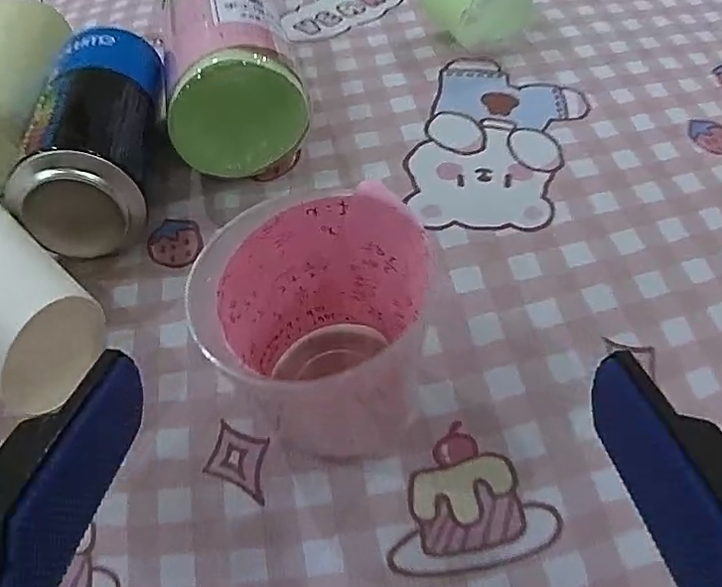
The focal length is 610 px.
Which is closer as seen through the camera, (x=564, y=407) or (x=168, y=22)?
(x=564, y=407)

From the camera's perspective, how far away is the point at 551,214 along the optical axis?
26.0 centimetres

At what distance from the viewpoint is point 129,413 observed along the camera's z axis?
11.3cm

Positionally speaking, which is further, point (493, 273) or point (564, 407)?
point (493, 273)

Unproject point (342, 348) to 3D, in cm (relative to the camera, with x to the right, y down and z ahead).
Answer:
(-0.7, 2.0, 22.2)

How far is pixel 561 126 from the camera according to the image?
0.965ft

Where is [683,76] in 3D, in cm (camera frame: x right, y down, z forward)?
(19.3, -12.1, 31.1)

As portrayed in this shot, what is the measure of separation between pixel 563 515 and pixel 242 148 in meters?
0.206

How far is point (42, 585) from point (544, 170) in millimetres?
261

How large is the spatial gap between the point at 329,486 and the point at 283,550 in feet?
0.089

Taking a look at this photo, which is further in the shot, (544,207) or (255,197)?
(255,197)

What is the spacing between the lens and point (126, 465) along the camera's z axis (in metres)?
0.207

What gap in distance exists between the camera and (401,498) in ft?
0.636

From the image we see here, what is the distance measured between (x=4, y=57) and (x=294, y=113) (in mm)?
171

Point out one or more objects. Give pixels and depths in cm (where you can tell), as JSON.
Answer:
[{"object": "translucent pink cup", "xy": [314, 328]}, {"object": "pink checked tablecloth", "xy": [666, 179], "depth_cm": 26.4}]

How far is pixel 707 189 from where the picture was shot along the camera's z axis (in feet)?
0.845

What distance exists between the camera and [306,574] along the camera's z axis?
0.181 m

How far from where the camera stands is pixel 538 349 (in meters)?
0.221
